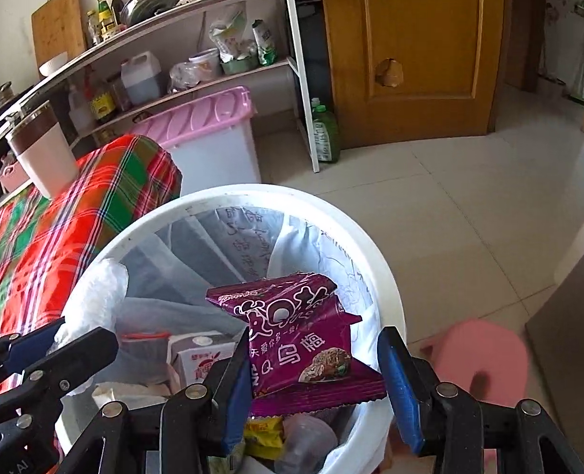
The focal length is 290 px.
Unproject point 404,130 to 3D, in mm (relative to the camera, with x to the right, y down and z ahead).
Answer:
(461, -455, 1114)

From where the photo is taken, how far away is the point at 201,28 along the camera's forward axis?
3.203 feet

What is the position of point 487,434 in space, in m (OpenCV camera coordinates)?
(0.050, 0.051, 0.051)

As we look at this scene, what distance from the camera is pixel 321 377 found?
0.093 meters

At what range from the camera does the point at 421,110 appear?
1.049 m

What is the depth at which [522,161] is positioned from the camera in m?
0.997

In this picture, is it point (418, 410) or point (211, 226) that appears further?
point (211, 226)

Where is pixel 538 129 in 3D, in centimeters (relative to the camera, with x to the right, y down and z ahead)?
(143.5, -69.3, 120.1)

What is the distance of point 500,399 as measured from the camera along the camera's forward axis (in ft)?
1.095

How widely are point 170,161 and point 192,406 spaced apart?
0.494 metres

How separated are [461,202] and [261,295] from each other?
0.977 meters

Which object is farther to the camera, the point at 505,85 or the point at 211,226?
the point at 505,85

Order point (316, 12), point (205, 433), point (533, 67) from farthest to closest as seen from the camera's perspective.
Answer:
point (533, 67) > point (316, 12) > point (205, 433)

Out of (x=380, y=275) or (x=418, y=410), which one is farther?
(x=380, y=275)

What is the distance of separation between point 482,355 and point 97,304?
1.724 feet

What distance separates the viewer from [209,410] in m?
0.068

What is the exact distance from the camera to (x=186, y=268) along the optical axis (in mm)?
252

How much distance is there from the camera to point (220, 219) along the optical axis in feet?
0.790

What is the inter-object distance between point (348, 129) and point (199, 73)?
62.5 cm

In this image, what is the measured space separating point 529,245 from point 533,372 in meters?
0.429

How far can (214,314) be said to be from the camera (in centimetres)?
28.5

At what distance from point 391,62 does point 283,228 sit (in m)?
1.007

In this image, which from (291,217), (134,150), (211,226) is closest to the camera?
(291,217)
